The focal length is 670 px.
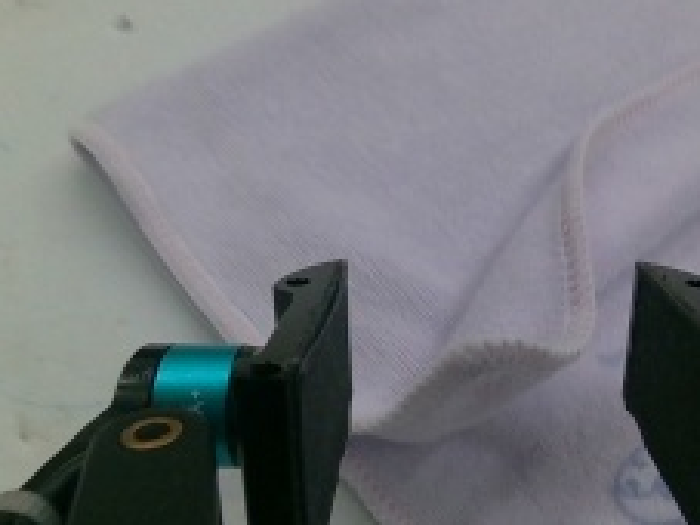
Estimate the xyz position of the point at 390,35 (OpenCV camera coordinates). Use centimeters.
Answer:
(1.4, -7.5, 22.4)

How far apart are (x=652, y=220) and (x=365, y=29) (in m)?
0.11

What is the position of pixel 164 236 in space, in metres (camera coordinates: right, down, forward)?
(-0.047, -0.007, 0.180)

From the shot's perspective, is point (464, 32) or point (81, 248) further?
point (464, 32)

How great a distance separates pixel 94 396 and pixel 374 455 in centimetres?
6.7

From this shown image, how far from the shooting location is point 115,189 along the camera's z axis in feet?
0.62

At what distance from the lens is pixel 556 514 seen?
0.466ft

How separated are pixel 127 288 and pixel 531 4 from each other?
0.531ft

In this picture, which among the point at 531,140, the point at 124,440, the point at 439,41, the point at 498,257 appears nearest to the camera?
the point at 124,440

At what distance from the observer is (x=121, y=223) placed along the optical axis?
7.40 inches

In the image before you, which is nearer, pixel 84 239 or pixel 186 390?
pixel 186 390

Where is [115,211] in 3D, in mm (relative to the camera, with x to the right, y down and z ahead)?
(-63, -14, 191)

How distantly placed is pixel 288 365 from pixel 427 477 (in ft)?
0.28

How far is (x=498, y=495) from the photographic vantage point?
0.14 meters

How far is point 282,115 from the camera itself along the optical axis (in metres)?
0.21

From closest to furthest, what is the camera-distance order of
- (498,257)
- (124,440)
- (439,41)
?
(124,440) → (498,257) → (439,41)

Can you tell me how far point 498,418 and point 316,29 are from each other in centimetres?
14.2

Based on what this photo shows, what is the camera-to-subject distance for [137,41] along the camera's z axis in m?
0.23

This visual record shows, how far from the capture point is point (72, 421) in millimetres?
159

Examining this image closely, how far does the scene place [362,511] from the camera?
14.5 centimetres

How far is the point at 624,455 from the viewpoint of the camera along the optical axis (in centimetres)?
14.5

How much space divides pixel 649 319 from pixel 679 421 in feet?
0.05
